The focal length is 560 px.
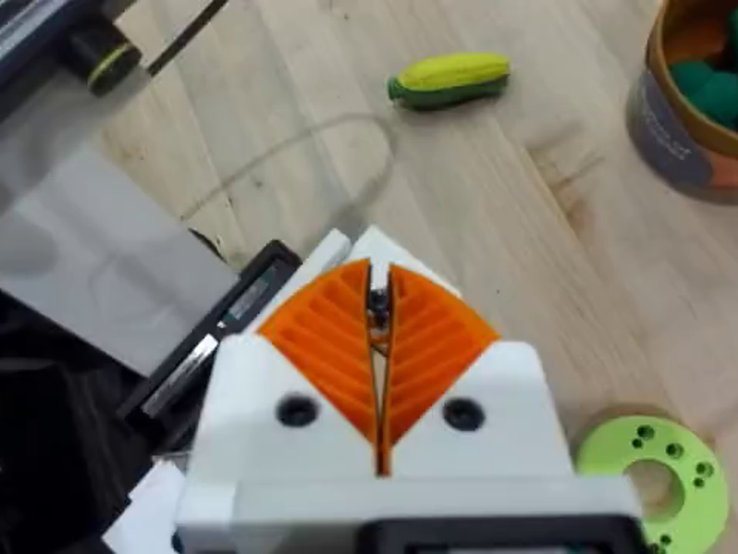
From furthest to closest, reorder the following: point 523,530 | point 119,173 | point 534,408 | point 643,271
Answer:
point 643,271, point 119,173, point 534,408, point 523,530

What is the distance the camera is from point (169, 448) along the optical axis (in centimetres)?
23.2

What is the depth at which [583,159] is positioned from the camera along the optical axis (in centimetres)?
39.0

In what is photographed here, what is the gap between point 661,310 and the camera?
14.22 inches

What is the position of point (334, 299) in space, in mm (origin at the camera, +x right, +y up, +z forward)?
(-10, -6, 156)

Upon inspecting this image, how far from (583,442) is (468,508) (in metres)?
0.282

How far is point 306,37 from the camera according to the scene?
0.448m

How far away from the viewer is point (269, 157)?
429mm

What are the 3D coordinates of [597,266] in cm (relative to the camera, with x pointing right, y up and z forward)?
(15.1, 0.7, 37.3)

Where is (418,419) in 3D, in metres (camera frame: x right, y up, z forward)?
(0.010, -0.030, 0.118)

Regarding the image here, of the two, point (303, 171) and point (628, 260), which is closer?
point (628, 260)

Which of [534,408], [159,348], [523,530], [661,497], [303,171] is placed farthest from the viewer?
[303,171]

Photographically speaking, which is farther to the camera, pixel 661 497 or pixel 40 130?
pixel 661 497

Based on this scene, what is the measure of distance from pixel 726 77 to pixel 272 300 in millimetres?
305

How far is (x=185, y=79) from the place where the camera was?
45.8cm

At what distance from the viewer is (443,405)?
0.118 metres

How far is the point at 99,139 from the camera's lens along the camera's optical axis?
1.503 ft

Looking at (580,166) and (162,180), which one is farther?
(162,180)

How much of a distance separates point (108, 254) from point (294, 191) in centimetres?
23.2

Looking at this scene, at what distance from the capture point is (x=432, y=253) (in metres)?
0.392

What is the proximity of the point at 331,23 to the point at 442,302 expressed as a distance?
366 mm

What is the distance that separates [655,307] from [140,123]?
0.408 m

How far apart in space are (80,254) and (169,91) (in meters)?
0.310
